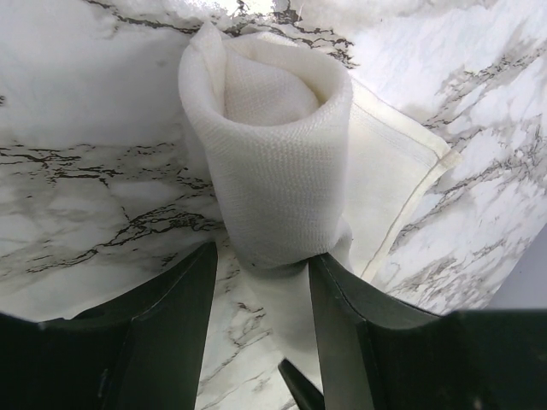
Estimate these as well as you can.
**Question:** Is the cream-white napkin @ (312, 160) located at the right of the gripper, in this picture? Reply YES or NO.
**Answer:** YES

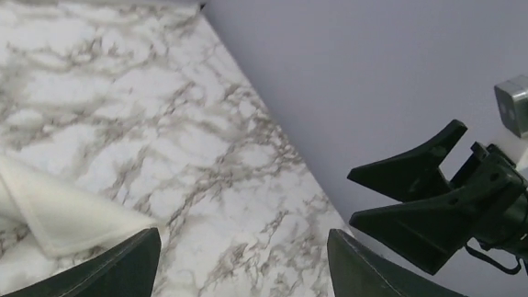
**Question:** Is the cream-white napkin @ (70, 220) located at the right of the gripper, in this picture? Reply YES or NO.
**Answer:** NO

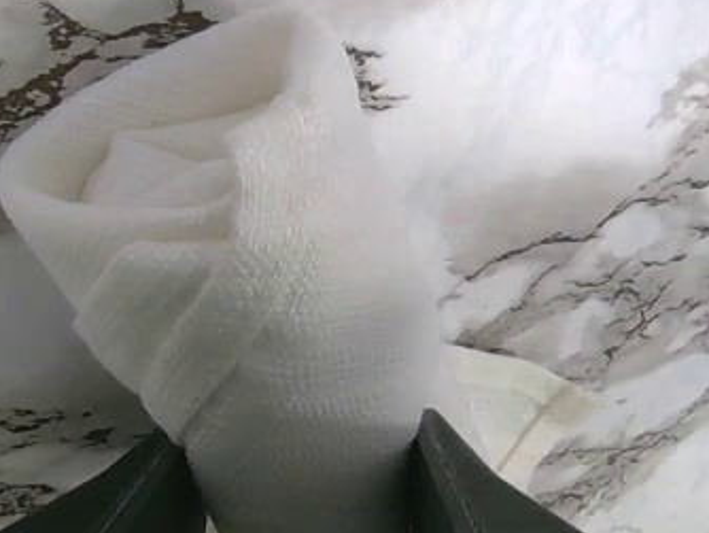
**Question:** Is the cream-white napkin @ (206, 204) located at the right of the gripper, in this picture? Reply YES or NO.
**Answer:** NO

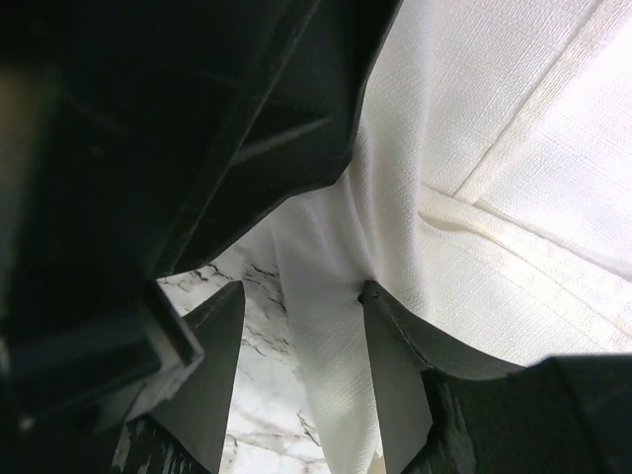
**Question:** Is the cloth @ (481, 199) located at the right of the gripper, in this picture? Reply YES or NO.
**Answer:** YES

